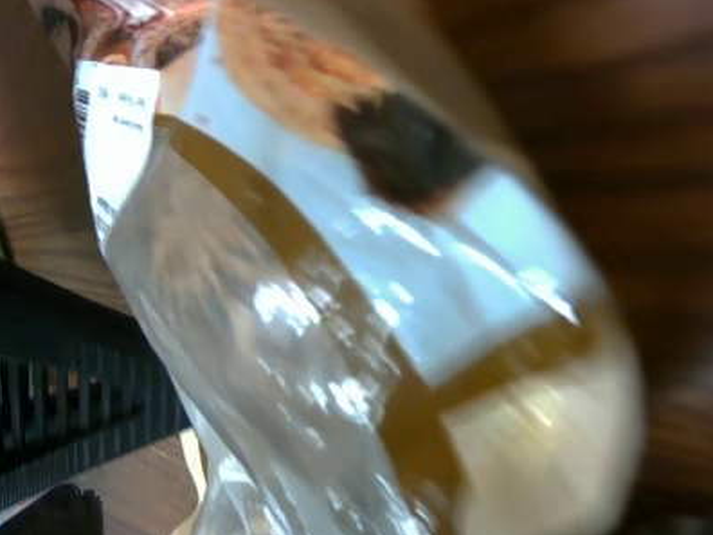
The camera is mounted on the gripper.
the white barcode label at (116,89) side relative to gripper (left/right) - Left
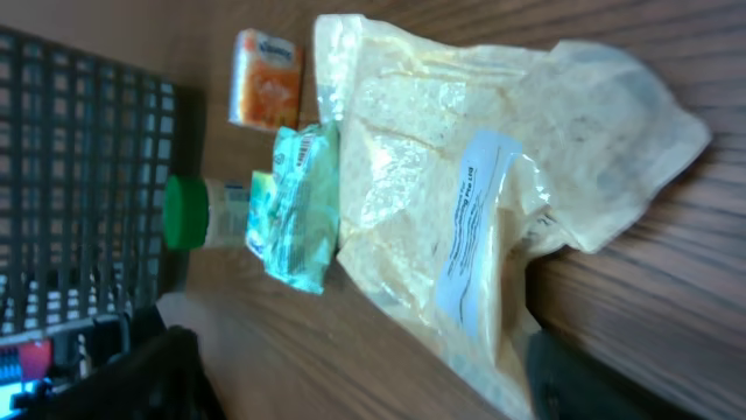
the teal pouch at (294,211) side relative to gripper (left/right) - Left
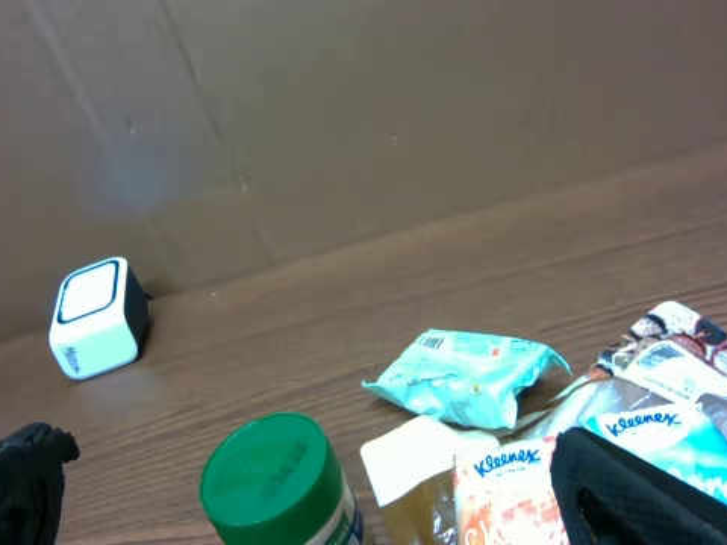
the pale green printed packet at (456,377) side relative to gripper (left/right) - Right
